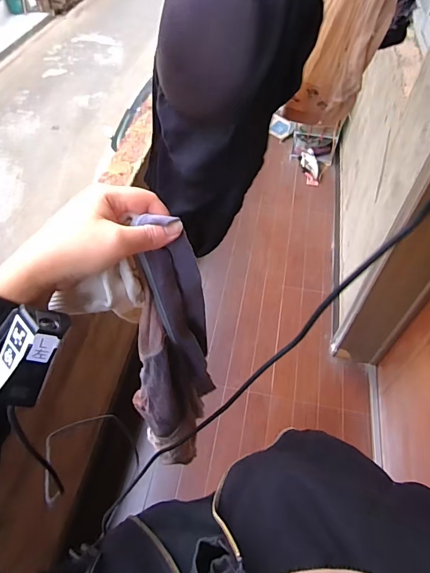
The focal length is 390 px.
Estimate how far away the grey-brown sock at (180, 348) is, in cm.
43.1
